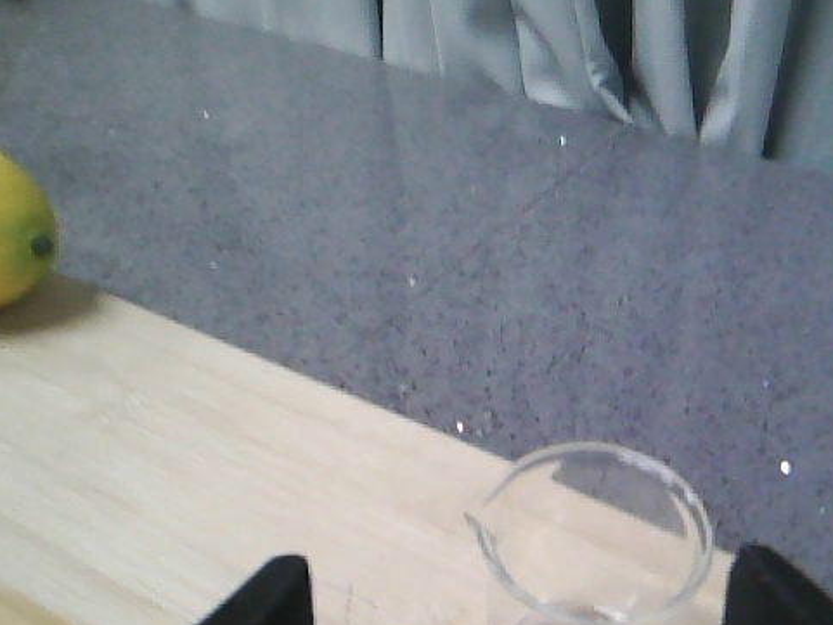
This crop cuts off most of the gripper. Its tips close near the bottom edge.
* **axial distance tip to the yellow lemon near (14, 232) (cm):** 20.1
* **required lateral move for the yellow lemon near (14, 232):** left
